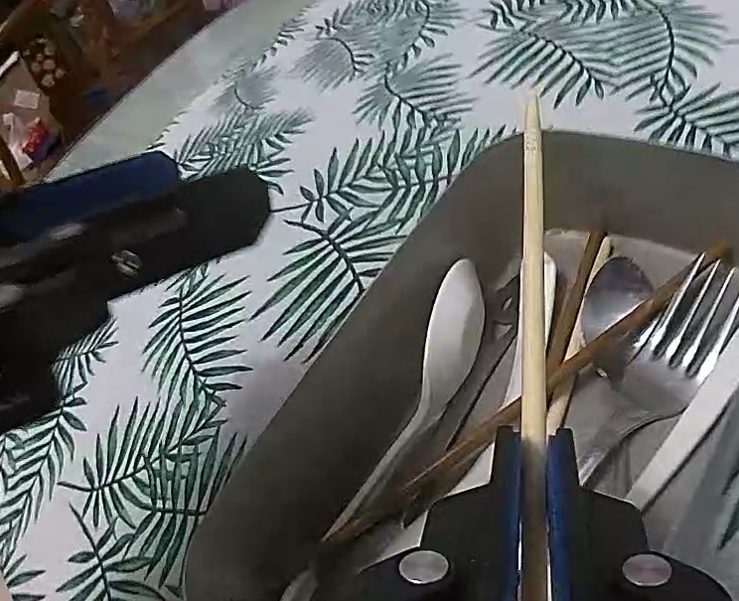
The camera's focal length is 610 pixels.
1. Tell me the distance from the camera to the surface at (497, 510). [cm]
It's about 9.3 centimeters away.
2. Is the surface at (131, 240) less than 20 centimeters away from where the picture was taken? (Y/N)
Y
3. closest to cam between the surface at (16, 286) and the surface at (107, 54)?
The surface at (16, 286).
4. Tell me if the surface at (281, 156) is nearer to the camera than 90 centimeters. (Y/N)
Y
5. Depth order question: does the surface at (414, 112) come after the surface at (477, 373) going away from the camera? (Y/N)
Y
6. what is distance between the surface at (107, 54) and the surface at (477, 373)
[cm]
Straight line: 146.5 centimeters.
